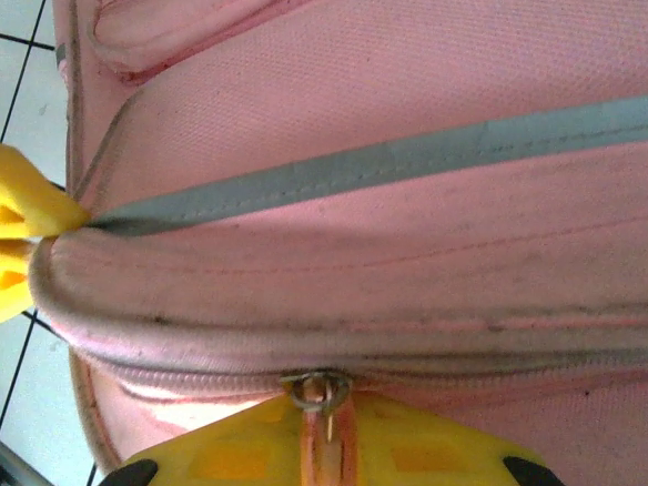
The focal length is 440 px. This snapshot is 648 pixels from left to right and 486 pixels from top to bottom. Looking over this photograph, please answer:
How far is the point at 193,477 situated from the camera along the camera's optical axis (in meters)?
0.06

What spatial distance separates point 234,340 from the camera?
0.08m

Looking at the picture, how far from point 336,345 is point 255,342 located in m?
0.01

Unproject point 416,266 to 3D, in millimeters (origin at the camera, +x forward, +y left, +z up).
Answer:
(88, -19, -5)

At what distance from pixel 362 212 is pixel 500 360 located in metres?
0.04

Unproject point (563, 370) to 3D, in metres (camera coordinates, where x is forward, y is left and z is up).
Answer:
(0.076, -0.042, -0.022)

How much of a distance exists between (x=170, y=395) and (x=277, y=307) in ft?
0.11

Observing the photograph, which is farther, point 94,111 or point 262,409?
point 94,111

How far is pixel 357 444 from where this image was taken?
2.71 inches

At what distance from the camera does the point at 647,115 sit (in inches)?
3.45

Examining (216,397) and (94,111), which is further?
(94,111)

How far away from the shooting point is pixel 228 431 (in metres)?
0.07

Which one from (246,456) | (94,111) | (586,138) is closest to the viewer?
(246,456)

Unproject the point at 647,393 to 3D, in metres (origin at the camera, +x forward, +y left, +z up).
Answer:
(0.077, -0.057, -0.027)

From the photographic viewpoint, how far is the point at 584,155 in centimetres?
8.8

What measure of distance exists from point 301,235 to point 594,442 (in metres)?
0.07

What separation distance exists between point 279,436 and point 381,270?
3.7 centimetres

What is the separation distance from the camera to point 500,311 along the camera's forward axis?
0.254 ft

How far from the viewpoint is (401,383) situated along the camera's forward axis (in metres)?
0.08

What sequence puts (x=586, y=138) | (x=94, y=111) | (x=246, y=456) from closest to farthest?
(x=246, y=456) → (x=586, y=138) → (x=94, y=111)

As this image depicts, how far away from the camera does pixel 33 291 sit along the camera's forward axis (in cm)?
9.1

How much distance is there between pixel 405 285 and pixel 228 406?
4.6 cm

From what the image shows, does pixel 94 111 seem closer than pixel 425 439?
No
